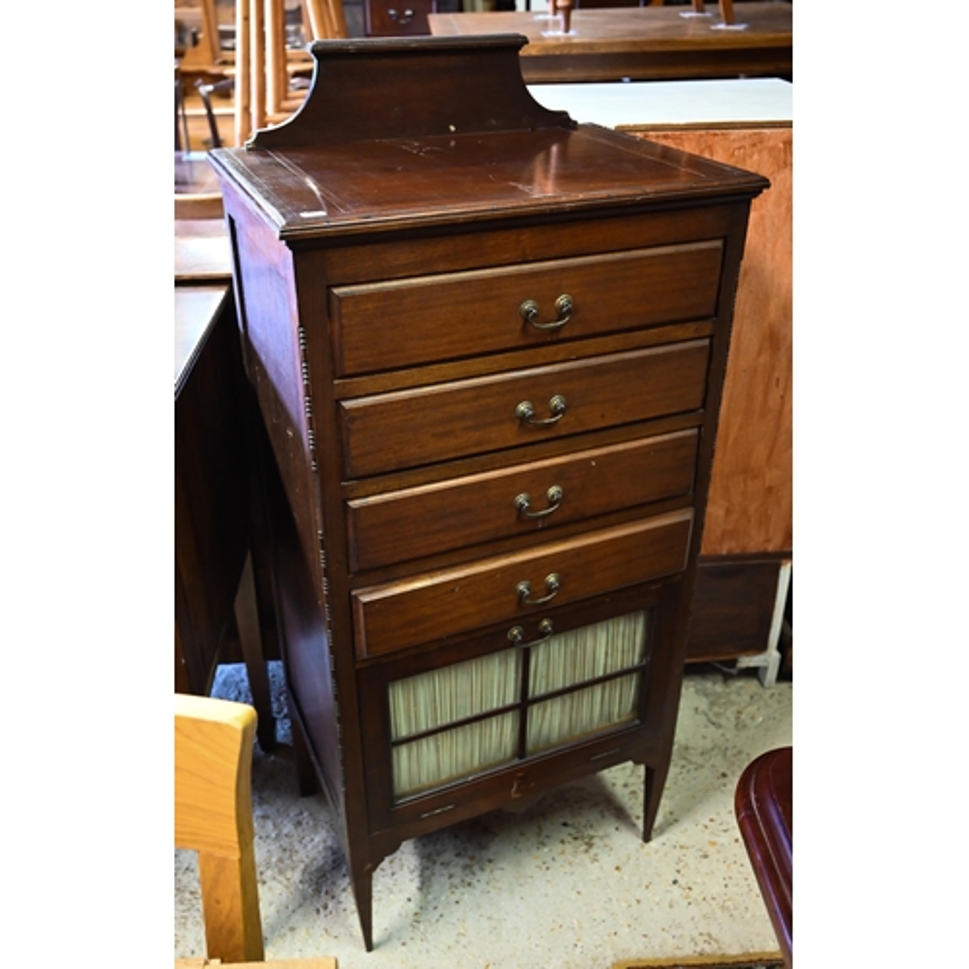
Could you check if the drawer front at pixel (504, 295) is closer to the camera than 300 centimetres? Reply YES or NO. YES.
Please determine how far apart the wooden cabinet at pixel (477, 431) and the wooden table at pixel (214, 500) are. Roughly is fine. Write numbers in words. Forty-three centimetres.
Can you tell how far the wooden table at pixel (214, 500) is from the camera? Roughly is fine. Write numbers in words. One hundred ninety-one centimetres.
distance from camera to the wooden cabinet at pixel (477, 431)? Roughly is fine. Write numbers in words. One hundred sixty-seven centimetres.
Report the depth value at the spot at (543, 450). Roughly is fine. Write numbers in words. One hundred seventy-three centimetres.
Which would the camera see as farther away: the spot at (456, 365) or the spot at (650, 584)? The spot at (650, 584).
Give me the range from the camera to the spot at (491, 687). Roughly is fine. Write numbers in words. One hundred ninety centimetres.
